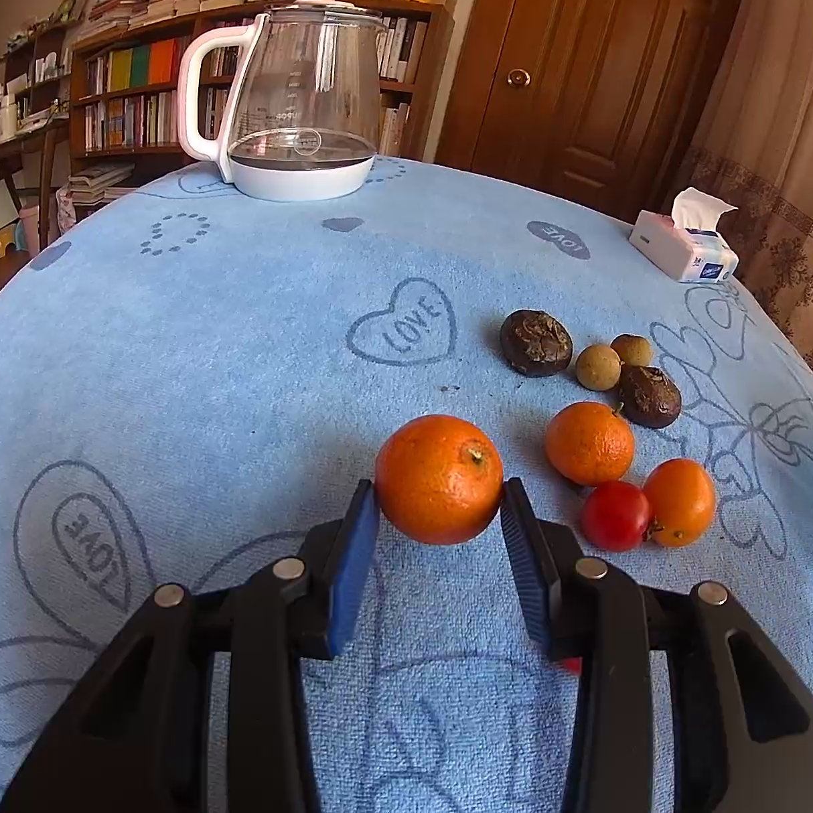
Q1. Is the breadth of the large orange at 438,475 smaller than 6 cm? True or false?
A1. true

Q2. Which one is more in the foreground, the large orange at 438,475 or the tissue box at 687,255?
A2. The large orange is closer.

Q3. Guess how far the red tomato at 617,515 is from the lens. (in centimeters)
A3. I'd say 14.0 cm.

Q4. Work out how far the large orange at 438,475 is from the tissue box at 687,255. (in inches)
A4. My estimate is 16.2 in.

